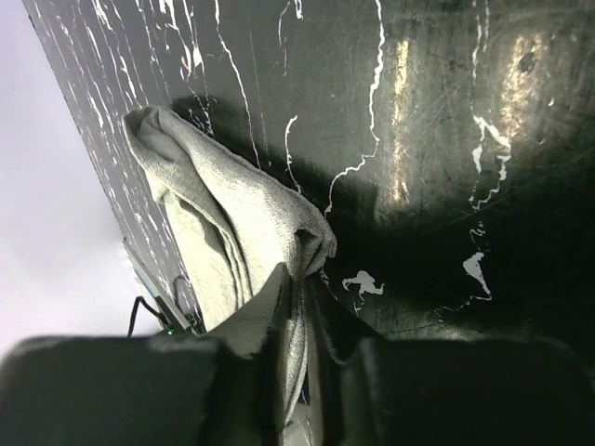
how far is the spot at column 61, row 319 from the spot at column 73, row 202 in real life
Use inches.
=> 10.9 inches
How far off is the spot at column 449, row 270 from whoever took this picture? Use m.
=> 0.100 metres
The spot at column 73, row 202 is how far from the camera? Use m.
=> 0.697 metres
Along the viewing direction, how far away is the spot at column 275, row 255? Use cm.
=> 15.4 centimetres
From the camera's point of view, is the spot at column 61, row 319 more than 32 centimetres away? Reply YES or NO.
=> YES
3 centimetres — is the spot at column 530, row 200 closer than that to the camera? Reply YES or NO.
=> NO
